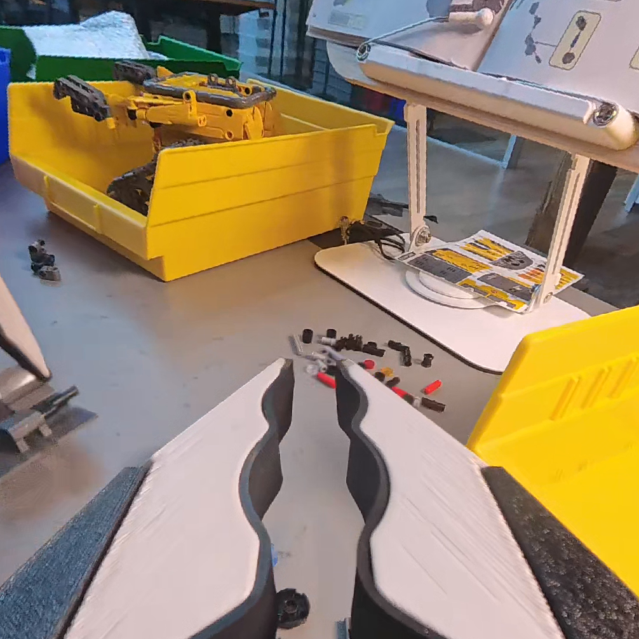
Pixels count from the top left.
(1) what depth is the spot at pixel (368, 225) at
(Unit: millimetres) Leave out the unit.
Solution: 574
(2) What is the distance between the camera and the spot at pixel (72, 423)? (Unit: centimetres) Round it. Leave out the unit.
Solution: 26
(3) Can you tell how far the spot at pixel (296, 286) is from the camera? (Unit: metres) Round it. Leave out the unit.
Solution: 0.45
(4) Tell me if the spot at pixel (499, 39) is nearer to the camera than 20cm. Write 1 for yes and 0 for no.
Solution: 0
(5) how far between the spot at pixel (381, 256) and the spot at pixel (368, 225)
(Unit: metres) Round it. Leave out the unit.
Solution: 0.07
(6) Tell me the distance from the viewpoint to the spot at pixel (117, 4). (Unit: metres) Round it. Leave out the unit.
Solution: 3.57
